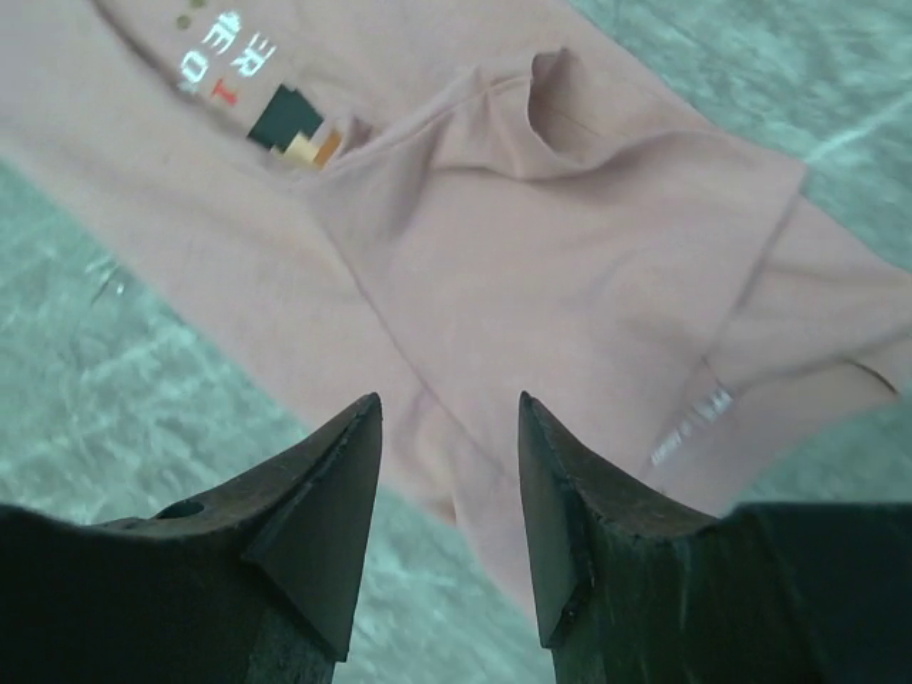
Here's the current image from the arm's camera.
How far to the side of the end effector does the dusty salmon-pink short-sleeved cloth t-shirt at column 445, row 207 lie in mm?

Left 7 mm

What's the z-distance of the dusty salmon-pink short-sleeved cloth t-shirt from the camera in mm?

276 mm

